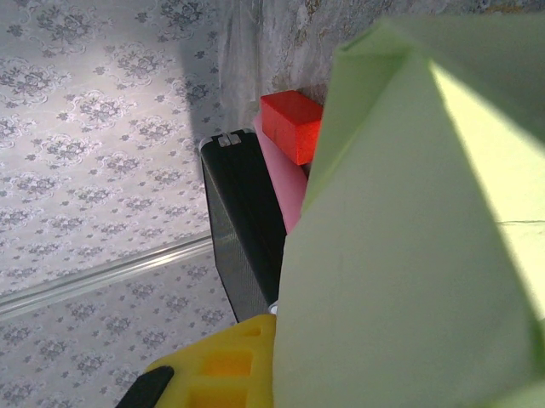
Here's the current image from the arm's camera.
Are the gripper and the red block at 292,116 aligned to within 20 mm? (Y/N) N
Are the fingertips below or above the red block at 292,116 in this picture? below
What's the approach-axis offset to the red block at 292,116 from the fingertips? 6 in
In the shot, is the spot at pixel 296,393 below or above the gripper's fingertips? below
